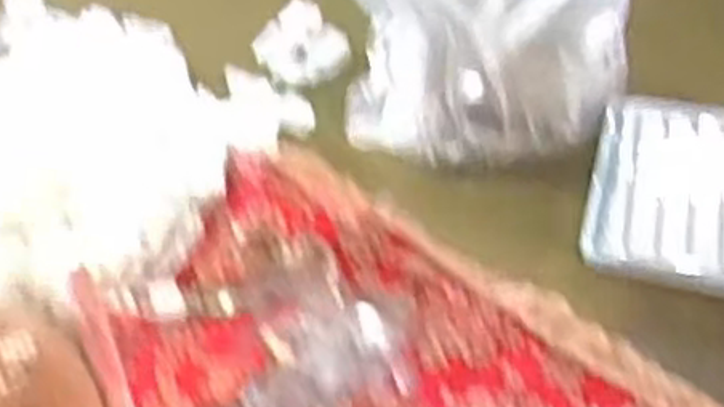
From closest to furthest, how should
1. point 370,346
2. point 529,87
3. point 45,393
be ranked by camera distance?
1. point 45,393
2. point 370,346
3. point 529,87

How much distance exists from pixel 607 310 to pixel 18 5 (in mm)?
422

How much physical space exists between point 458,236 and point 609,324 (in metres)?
0.094

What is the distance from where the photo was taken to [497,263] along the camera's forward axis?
58.0 cm

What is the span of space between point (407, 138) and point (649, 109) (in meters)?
0.143

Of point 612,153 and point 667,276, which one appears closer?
point 667,276

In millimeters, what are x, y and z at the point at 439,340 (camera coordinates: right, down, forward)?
(36, 64, 532)

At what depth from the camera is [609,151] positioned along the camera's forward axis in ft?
2.040

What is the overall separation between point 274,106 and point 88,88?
0.103 metres

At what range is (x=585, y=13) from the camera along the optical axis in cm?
57.6

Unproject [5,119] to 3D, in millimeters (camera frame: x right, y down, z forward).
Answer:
(-187, -44, 607)

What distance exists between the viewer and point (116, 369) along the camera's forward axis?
0.477 meters

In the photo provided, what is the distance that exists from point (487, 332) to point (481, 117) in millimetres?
140

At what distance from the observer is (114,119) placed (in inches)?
24.36

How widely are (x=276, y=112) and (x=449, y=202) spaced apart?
0.115 metres

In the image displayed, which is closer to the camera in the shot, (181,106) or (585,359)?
(585,359)

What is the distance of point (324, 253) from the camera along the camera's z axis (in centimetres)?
54.8

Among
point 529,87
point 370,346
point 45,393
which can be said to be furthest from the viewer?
point 529,87

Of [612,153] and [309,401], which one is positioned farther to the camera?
[612,153]

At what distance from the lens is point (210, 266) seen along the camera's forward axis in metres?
0.553

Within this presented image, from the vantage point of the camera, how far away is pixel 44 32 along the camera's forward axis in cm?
69.5

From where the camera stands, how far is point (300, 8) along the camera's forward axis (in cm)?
73.0

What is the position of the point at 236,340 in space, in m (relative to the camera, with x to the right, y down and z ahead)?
(-0.056, 0.062, 0.519)
